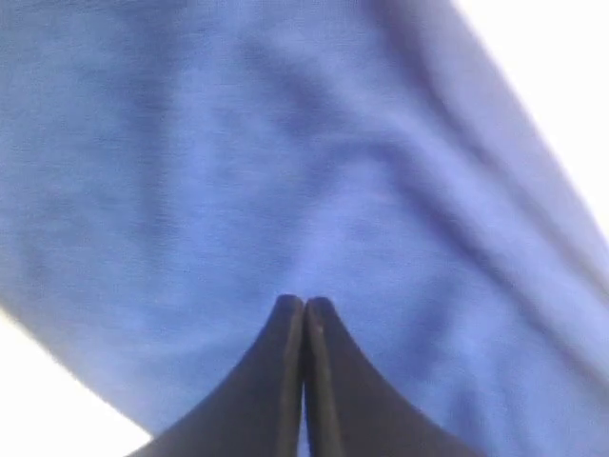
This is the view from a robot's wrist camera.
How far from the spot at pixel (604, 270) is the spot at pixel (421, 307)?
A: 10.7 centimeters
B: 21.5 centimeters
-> A
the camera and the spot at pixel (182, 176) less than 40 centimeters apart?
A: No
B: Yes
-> B
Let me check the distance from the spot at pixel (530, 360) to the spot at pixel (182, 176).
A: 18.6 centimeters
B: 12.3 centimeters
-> A
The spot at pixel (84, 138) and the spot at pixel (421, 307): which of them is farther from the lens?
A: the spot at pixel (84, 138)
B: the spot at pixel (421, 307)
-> B
